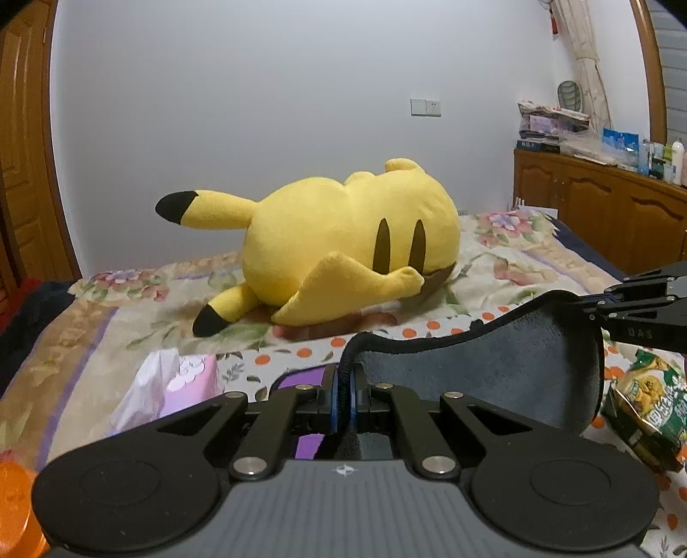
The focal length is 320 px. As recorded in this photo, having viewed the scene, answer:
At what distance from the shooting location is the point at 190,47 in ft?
3.312

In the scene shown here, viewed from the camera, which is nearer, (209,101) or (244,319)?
(244,319)

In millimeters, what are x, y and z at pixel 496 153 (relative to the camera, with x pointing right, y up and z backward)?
(864, 826, -1565)

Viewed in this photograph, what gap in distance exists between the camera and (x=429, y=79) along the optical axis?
4.338 ft

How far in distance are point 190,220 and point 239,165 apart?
3.495ft

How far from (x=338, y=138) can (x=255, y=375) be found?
52.20 inches

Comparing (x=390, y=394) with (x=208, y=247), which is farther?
(x=208, y=247)

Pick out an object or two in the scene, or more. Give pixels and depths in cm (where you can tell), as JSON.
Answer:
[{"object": "tissue pack", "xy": [180, 386], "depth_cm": 27.7}, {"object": "snack bag", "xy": [640, 408]}, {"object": "grey towel", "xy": [494, 369]}, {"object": "yellow plush toy", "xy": [344, 241], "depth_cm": 48.0}]

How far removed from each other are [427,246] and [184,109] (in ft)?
4.440

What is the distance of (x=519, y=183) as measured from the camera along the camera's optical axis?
1618 mm

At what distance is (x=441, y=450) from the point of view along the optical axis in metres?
0.064

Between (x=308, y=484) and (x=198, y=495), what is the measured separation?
22 mm

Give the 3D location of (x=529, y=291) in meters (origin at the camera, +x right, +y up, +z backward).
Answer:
(0.355, 0.011, -0.550)

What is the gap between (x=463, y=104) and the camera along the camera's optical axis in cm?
140.9

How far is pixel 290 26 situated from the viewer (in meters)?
1.078

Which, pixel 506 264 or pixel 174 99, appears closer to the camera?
pixel 506 264

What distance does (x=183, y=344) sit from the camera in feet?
1.586

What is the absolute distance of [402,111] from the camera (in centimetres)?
138.5
